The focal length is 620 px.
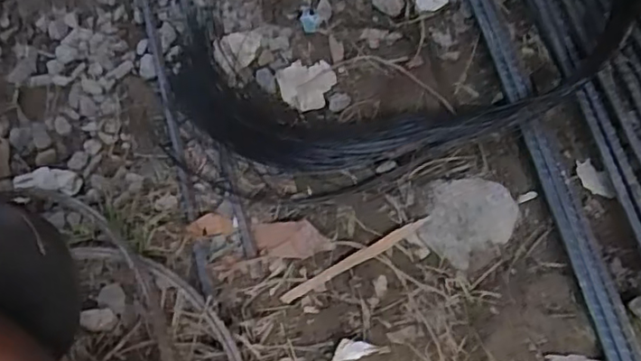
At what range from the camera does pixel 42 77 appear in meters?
0.695

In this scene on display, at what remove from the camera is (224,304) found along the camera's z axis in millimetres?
577

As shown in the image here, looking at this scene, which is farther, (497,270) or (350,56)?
(350,56)

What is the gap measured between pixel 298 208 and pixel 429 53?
22.4 centimetres

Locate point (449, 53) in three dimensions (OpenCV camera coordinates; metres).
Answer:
(0.139, -0.137, 0.668)

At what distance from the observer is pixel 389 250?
0.593 meters

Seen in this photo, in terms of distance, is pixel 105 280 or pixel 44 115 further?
pixel 44 115

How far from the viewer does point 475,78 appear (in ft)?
2.145

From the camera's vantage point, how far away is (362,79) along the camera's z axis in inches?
26.06

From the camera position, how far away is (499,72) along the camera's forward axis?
64.0cm

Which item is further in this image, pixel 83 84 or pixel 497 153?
pixel 83 84

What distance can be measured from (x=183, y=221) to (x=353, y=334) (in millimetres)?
198

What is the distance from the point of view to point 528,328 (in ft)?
1.796

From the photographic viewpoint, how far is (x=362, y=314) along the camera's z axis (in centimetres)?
57.0

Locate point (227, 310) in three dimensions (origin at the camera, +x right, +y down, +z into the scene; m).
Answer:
(-0.086, 0.122, 0.575)

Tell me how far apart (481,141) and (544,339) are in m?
0.195

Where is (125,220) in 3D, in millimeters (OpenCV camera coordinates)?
(-189, 39, 599)

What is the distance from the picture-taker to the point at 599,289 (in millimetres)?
550

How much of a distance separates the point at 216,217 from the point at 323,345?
16.2 cm

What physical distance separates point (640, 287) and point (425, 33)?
13.17 inches

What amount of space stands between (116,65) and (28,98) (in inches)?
4.22
